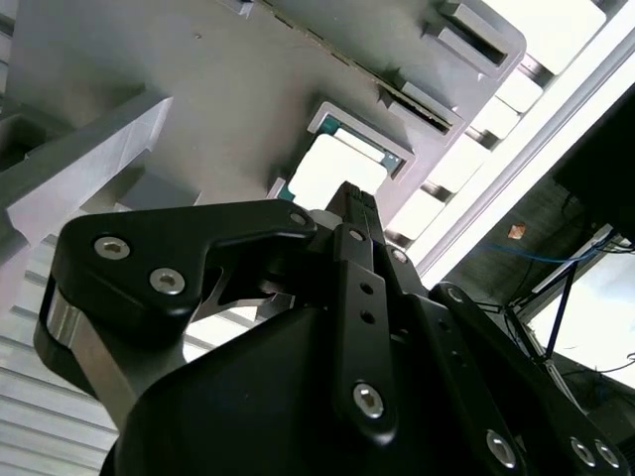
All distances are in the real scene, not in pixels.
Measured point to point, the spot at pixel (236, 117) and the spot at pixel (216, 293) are 130 mm apart.
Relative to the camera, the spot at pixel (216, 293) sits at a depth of 104 mm.
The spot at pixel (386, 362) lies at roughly 76 mm from the camera.
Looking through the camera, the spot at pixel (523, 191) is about 237 mm away.
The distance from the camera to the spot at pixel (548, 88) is 205 mm.
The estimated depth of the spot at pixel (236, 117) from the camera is 207 mm.
